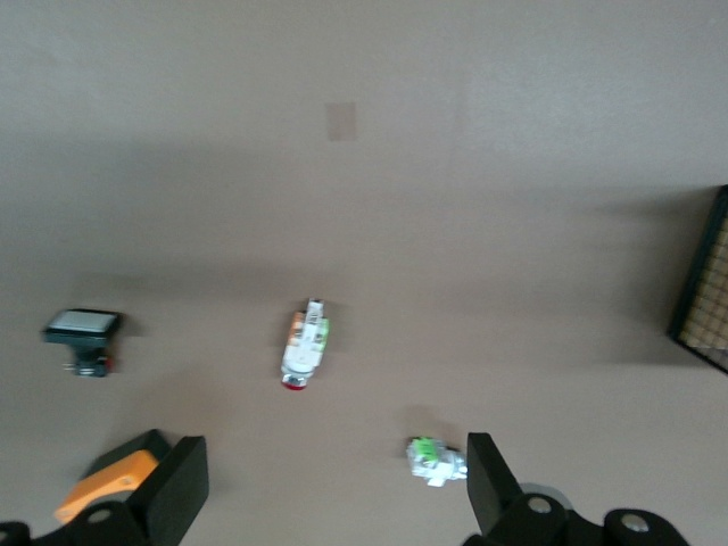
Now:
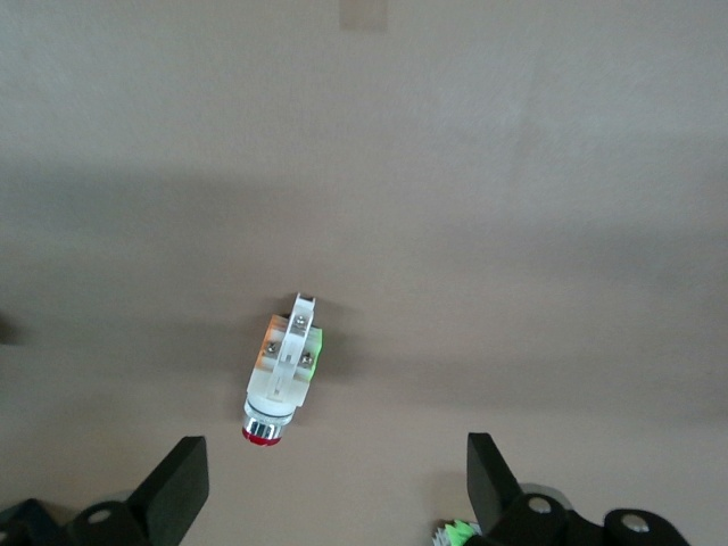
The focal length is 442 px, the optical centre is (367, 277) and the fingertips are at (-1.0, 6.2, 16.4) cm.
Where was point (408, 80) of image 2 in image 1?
[372, 167]
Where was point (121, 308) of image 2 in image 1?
[203, 311]
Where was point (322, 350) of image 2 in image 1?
[329, 332]
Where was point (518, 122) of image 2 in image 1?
[441, 187]
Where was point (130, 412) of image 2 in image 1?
[210, 373]
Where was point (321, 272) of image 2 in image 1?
[324, 284]
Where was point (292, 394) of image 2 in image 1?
[311, 359]
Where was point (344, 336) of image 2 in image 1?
[342, 322]
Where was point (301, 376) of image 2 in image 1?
[316, 349]
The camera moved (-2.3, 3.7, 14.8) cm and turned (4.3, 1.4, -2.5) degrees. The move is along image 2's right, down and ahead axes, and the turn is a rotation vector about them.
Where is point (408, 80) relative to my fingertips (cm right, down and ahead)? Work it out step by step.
Match in image 1: (372, 167)
Lens distortion: small
With the camera's turn undone = (372, 167) rotated by (-4.3, -1.4, 2.5) degrees = (365, 202)
Parallax in y = 202 - 80 = 122 px
Pixels from centre = 202 - 277 = -75 px
Depth = (focal length · move down - pixels from centre · move ahead) / parallax = (442 · 3.7 - (-75) · 14.8) / 122 = (1635.4 - (-1110)) / 122 = 2745.4 / 122 = 22.5 cm
Right of the camera = (x - centre x) · depth / focal length = (408 - 367) · 22.5 / 442 = 2.1 cm
Down from the camera = (y - centre y) · depth / focal length = (80 - 277) · 22.5 / 442 = -10.0 cm
Offset = (right, down, depth) - fingertips = (2.1, -10.0, 22.5) - (-1.0, 6.2, 16.4) = (3.1, -16.2, 6.1) cm
Between the fingers? no
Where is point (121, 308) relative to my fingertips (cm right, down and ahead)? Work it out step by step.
Match in image 1: (203, 311)
Lens distortion: small
With the camera's turn undone = (203, 311) rotated by (-4.3, -1.4, 2.5) degrees = (187, 338)
Parallax in x = 187 - 121 = 66 px
Pixels from centre = 187 - 367 = -180 px
Depth = (focal length · move right - pixels from centre · move ahead) / parallax = (442 · (-2.3) - (-180) · 14.8) / 66 = (-1016.6 - (-2664)) / 66 = 1647.4 / 66 = 25.0 cm
Right of the camera ≈ -14.1 cm
Down from the camera ≈ 1.8 cm
Offset = (right, down, depth) - fingertips = (-14.1, 1.8, 25.0) - (-1.0, 6.2, 16.4) = (-13.1, -4.4, 8.6) cm
Between the fingers? no
